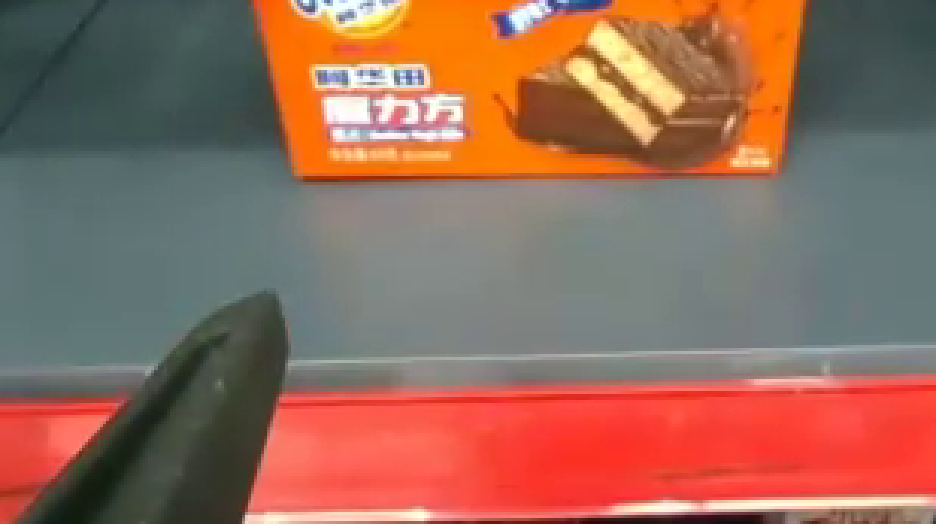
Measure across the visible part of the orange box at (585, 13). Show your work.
Actual size ≈ 18.8 cm
Edges: (258, 13), (801, 13)
Apparent size = 801 − 258 = 543 px
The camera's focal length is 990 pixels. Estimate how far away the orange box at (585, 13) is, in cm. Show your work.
Distance from the camera = focal length × actual size / apparent size = 990 × 18.8 / 543 = 34.3 cm
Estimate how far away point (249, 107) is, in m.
0.42
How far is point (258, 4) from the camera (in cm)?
33.5
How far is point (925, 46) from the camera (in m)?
0.47
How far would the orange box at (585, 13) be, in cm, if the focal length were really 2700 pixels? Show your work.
Distance from the camera = focal length × actual size / apparent size = 2700 × 18.8 / 543 = 93.5 cm
